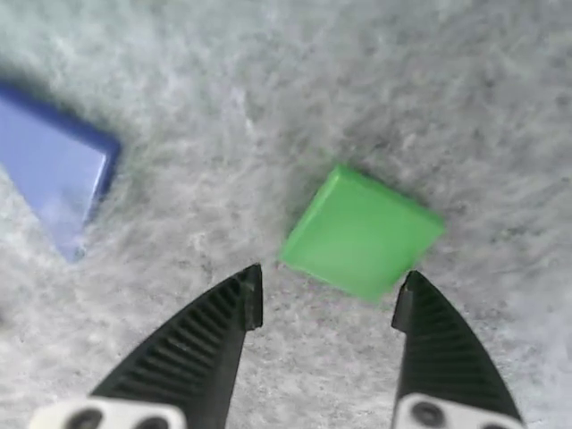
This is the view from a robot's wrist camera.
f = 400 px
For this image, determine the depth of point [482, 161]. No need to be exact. 112 millimetres.
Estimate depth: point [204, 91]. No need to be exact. 109 millimetres.
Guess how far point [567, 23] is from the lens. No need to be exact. 93 millimetres.
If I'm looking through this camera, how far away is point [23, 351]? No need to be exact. 174 millimetres.
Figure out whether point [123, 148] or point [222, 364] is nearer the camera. Point [222, 364].
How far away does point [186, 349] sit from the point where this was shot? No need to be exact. 91 millimetres.
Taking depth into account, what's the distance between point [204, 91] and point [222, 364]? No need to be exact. 69 millimetres.
